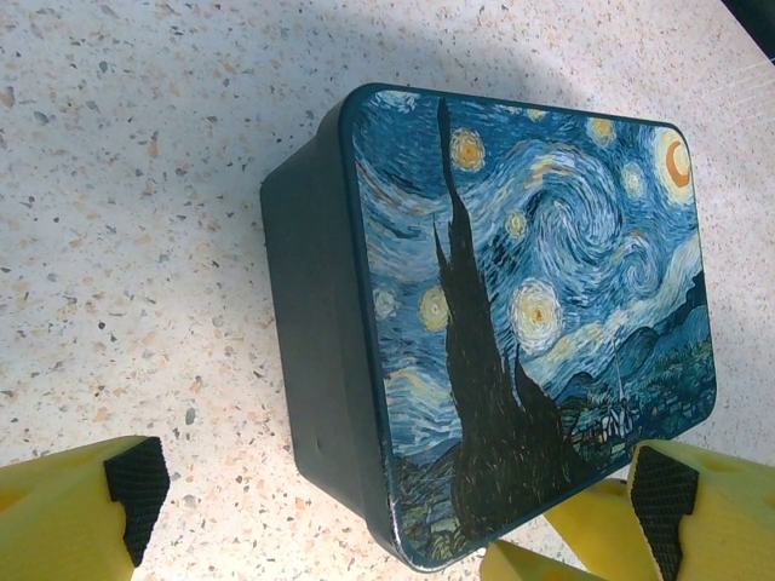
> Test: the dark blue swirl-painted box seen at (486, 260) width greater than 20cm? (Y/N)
N
